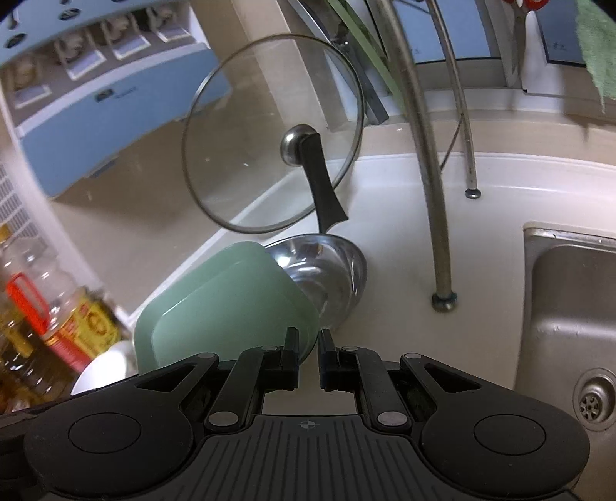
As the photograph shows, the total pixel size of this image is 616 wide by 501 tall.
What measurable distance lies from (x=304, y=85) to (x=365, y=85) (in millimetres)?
117

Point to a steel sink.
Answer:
(569,308)

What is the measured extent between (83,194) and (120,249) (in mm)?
98

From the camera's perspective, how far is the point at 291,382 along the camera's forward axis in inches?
3.65

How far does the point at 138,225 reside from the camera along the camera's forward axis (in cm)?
36.7

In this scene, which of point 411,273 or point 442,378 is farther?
point 411,273

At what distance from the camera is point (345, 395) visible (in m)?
0.243

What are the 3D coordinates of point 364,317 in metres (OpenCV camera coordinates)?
(0.063, 0.055, 0.307)

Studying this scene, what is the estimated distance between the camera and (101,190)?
1.022ft

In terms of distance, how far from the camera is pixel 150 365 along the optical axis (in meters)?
0.180

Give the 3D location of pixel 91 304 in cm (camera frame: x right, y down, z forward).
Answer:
(-33.9, 5.8, 36.0)

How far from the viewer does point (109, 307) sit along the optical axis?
426 millimetres

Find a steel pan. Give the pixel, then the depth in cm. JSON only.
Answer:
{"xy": [327, 278], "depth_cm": 34.8}

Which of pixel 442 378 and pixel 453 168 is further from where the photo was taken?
pixel 453 168

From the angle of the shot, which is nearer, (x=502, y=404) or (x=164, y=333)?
(x=502, y=404)

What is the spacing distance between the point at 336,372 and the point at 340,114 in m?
0.581

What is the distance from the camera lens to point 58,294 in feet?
1.032

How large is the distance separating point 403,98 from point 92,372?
0.465m

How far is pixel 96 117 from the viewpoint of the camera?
23.1 centimetres
